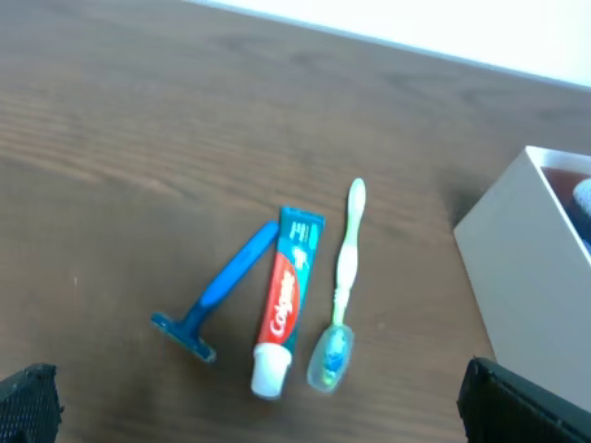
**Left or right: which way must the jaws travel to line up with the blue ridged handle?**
Left, judging by the image.

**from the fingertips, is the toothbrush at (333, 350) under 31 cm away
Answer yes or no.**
yes

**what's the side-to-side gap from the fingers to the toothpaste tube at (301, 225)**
Close to 3.8 cm to the right.

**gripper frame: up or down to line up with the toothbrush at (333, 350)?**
Go down.

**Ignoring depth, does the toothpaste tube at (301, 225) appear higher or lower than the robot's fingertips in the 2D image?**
The toothpaste tube at (301, 225) is higher in the 2D image.

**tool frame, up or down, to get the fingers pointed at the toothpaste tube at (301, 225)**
The gripper should go down.

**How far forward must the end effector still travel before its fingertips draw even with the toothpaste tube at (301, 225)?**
21.0 cm more.

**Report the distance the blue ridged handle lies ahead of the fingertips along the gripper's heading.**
15.4 cm forward.

